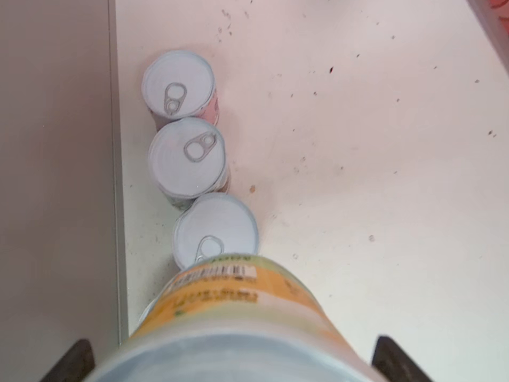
Determine whether the can located at (178, 84) is narrower than 16 cm.
[A] Yes
[B] No
Answer: A
Depth reading at the can located at (178, 84)?
[A] 36.7 cm
[B] 8.8 cm
[C] 74.7 cm
[D] 18.0 cm
Answer: A
